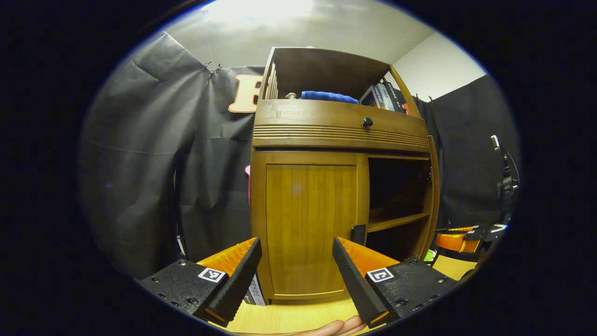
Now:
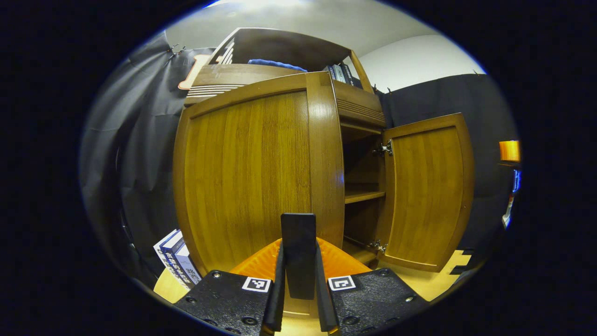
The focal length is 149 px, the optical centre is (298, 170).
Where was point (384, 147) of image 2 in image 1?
[430, 173]
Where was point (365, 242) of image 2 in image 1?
[404, 257]
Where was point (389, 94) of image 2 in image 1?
[431, 103]
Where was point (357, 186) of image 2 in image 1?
[405, 207]
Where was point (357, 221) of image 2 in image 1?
[402, 238]
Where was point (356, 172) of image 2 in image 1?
[405, 193]
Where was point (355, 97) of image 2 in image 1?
[405, 125]
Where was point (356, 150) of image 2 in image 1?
[406, 173]
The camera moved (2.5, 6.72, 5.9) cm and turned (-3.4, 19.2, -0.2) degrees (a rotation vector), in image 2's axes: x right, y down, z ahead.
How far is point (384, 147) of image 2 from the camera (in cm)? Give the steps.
Match in image 1: (430, 173)
Lens distortion: too large to triangulate
Depth ≈ 39.8 cm
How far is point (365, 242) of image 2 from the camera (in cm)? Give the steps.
Match in image 1: (404, 257)
Lens distortion: too large to triangulate
Depth ≈ 48.9 cm
